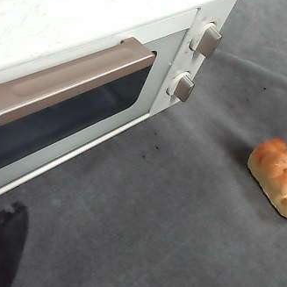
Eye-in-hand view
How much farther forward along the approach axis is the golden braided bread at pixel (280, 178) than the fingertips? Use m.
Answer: 0.331
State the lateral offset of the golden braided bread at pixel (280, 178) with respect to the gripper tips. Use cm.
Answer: right 14.0
